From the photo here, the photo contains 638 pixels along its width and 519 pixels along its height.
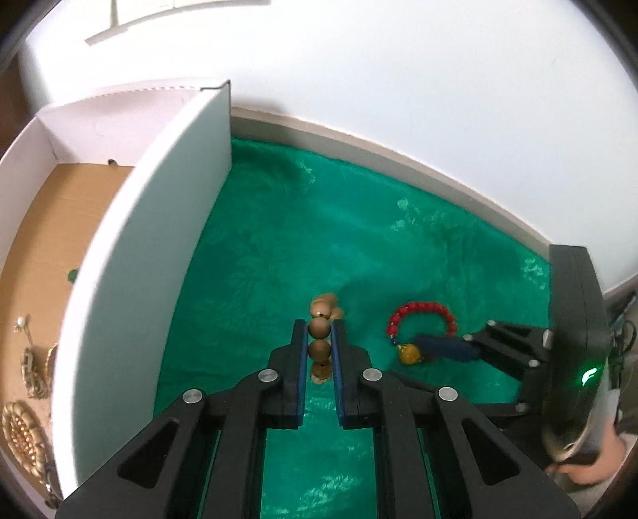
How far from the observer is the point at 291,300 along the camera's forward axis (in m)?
0.184

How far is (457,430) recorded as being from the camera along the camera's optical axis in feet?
0.152

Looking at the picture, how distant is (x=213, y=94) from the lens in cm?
13.2

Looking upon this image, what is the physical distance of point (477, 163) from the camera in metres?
0.204

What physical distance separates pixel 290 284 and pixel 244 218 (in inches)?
2.79

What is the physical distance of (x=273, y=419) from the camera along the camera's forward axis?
65mm

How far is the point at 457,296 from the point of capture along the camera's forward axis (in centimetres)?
21.7

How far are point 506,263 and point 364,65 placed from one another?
0.909 feet

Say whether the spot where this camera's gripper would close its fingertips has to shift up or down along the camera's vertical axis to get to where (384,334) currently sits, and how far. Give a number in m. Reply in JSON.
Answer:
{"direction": "down", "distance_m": 0.022}

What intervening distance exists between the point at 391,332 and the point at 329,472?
0.124 m

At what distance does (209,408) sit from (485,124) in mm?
281

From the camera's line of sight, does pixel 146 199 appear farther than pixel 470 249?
No

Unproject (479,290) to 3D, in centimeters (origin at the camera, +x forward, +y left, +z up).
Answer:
(22.7, -17.9, -2.9)

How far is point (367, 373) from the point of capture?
7.6 centimetres

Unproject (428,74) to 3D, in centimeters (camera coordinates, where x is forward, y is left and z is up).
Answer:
(14.3, -9.2, 15.6)

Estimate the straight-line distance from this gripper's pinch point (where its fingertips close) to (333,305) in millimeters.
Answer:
18

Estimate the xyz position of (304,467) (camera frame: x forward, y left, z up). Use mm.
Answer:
(133, 8, -147)

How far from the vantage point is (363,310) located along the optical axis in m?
0.192

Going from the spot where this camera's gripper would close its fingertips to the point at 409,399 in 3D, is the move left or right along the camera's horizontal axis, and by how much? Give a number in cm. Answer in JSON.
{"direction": "right", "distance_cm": 3.1}

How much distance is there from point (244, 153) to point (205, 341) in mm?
177

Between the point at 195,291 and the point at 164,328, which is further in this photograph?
the point at 195,291

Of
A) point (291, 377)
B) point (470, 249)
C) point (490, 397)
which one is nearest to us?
point (291, 377)

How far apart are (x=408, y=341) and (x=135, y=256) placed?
20.3cm

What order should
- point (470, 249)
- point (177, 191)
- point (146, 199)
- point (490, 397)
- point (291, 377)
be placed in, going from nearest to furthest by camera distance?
point (291, 377) → point (146, 199) → point (177, 191) → point (490, 397) → point (470, 249)

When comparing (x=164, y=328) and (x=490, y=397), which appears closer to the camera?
(x=164, y=328)

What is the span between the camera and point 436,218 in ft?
0.768

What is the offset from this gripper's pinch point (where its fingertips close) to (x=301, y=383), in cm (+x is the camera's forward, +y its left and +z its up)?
(-5.4, 0.5, -0.6)
